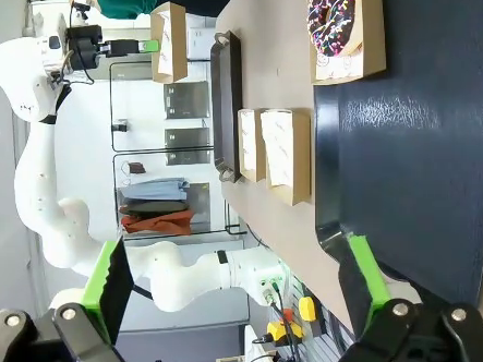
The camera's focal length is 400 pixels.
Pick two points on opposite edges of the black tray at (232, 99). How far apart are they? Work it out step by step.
Real size ~ 39.8 cm
Opposite edges: (225, 34), (230, 180)
Size in pixels = sqrt((230 - 225)**2 + (180 - 34)**2) = 146 px
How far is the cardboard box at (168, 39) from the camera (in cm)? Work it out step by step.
Real size ~ 14.9 cm
Opposite edges: (167, 2), (170, 83)
Size in pixels = sqrt((170 - 167)**2 + (83 - 2)**2) = 81 px
Distance = focal length * real size / size in pixels = 400 * 14.9 / 81 = 73.6 cm
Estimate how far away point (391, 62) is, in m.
0.36
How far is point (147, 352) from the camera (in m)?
4.57
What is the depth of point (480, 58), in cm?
24.7
